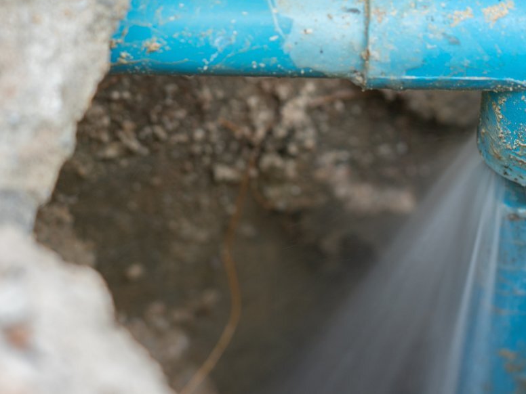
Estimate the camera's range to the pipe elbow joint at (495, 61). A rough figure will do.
~12 inches
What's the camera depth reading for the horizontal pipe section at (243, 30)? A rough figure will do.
~11 inches
